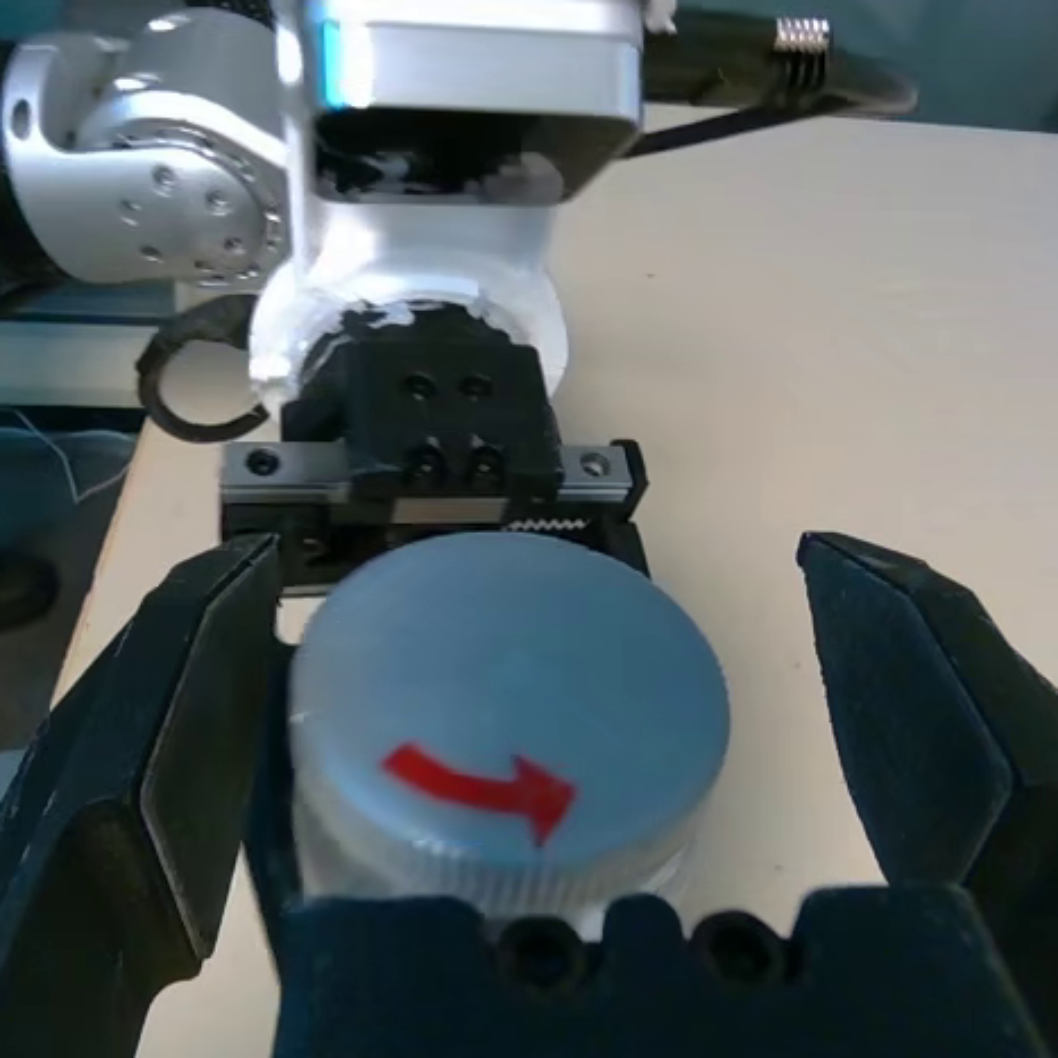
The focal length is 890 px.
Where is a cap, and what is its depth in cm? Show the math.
Location: (508, 696)
Edges: (289, 699), (724, 760)
Size in pixels = √((724 − 289)² + (760 − 699)²) = 439 px
Real size ≈ 4.9 cm
Distance = focal length × real size / size in pixels = 890 × 4.9 / 439 = 9.9 cm
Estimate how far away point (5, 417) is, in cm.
154.0
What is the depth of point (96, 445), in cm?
151.5
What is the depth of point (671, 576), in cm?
33.0
